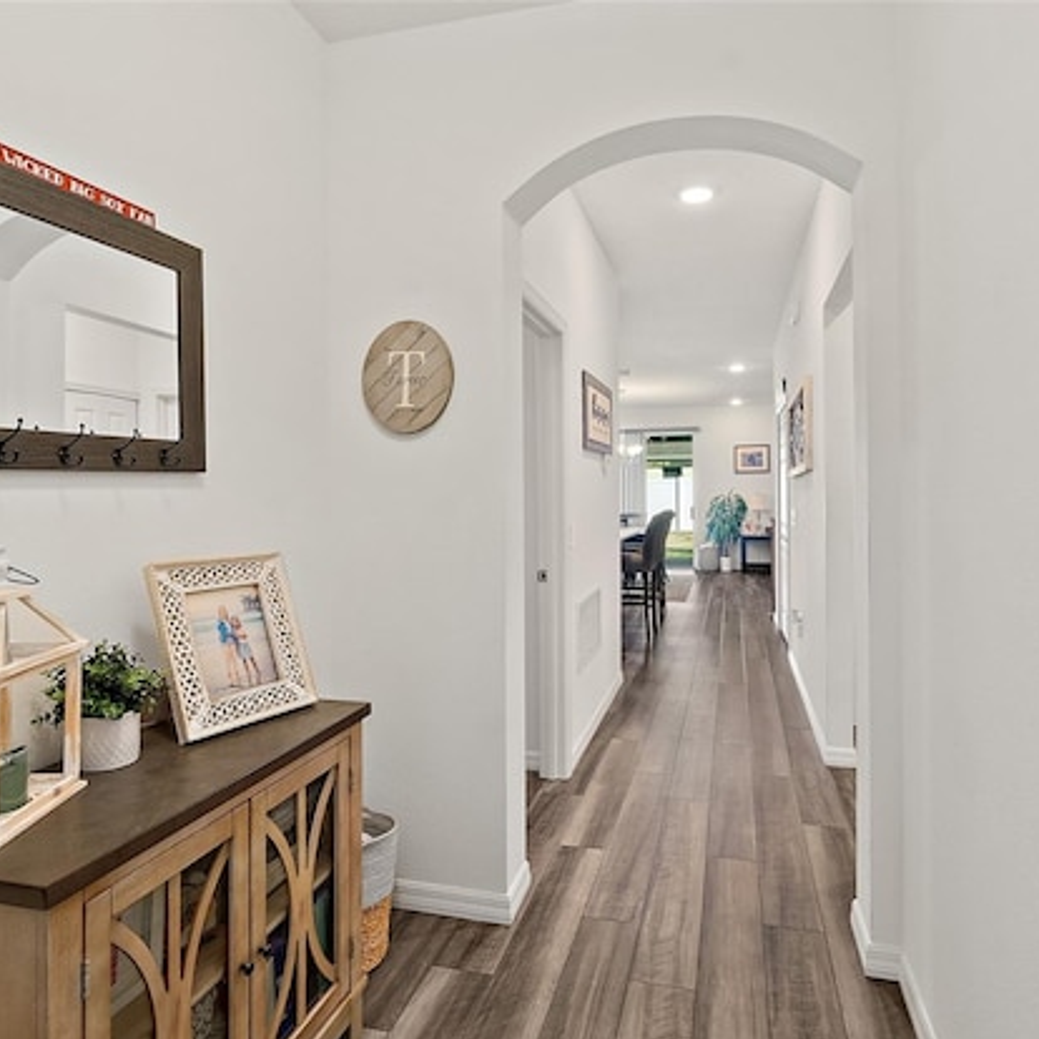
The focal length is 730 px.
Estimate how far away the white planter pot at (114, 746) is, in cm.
137.9
